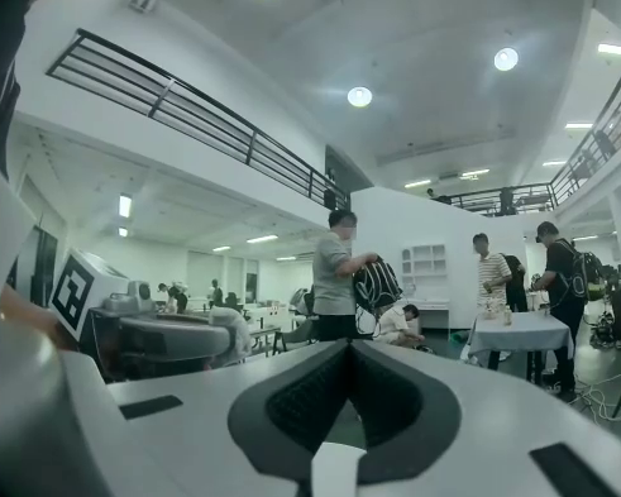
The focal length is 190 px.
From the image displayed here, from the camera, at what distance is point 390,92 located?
4094mm

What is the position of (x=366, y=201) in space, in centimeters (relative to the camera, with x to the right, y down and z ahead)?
(153.7, -132.2, 508.8)

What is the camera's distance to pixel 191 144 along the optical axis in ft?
8.174

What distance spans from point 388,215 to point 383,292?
363.3 cm

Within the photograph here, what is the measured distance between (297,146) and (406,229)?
3419 mm

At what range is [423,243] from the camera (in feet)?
13.208

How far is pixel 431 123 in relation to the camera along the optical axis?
189.45 inches

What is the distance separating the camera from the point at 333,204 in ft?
16.382

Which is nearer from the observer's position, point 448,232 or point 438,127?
point 448,232

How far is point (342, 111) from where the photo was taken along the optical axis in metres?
4.802

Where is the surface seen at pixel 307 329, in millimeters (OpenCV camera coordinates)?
(-55, 1092, 2501)

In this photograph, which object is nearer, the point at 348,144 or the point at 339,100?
the point at 339,100

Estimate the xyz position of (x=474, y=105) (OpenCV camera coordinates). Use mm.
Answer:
(4855, -4484, 3634)

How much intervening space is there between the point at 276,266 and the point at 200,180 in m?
5.342

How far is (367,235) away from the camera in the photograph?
492.7 centimetres

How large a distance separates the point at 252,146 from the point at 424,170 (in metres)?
7.196

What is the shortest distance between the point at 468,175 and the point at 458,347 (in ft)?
25.295

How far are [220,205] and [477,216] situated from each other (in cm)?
592.4

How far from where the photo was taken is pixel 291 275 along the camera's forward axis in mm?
7446

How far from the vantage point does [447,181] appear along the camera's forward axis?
721.9cm

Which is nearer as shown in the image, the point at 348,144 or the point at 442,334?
the point at 442,334
